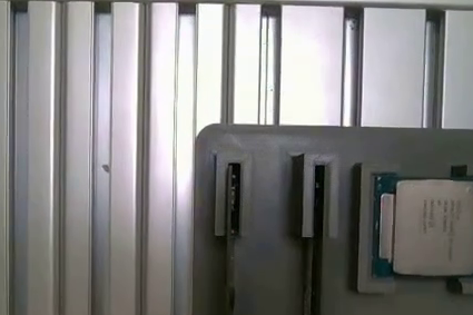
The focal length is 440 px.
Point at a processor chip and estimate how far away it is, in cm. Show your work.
Location: (437, 212)
Opposite edges: (435, 275), (438, 179)
Apparent size = sqrt((438 - 435)^2 + (275 - 179)^2) = 96 px
Actual size: about 4.2 cm
Distance = focal length * actual size / apparent size = 440 * 4.2 / 96 = 19.2 cm
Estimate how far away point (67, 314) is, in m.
0.214
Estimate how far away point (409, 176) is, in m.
0.192
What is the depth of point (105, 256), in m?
0.216
